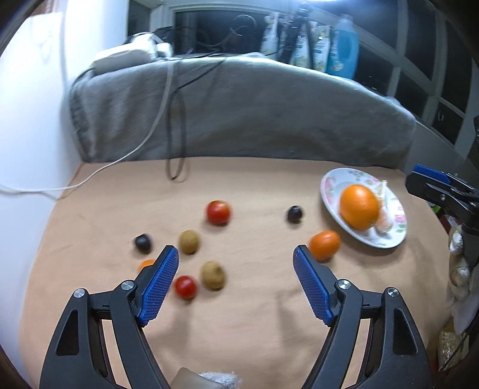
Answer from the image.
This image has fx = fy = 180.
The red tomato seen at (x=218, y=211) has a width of 3 cm.
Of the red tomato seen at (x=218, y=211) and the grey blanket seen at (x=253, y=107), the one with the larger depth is the grey blanket.
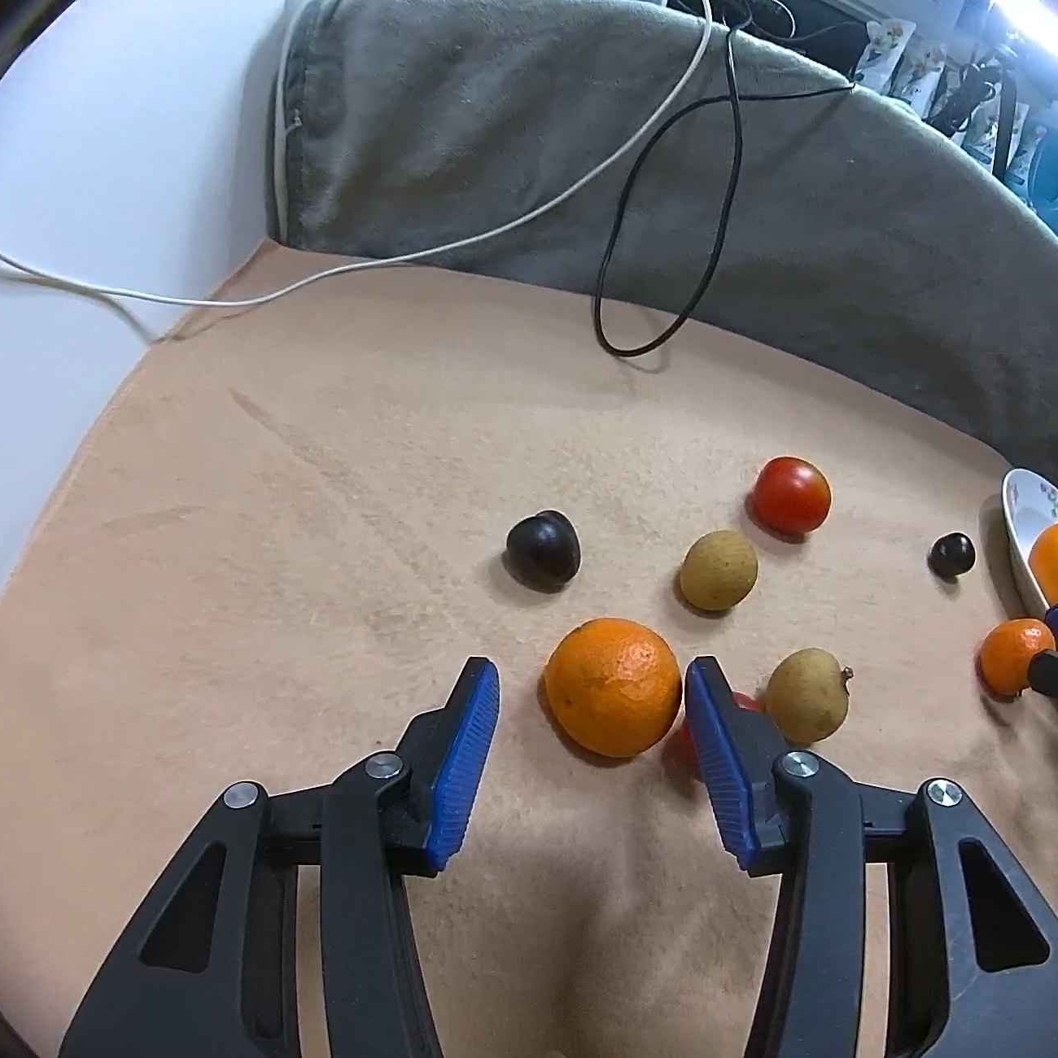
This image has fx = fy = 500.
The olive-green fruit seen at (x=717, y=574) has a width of 3 cm.
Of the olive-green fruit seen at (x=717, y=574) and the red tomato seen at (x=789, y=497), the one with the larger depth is the red tomato.
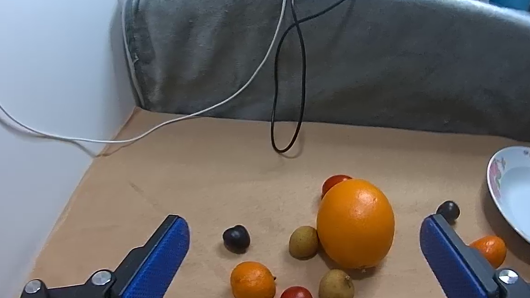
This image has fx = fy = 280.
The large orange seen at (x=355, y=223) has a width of 6 cm.
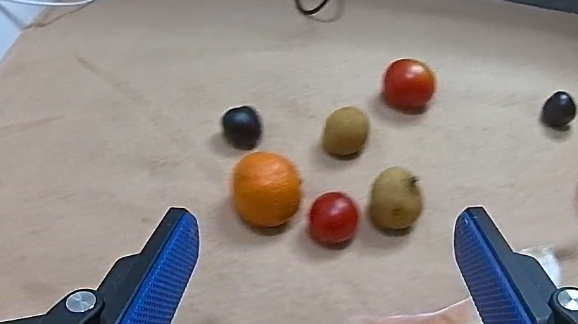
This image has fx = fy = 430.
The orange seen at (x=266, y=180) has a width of 3 cm.
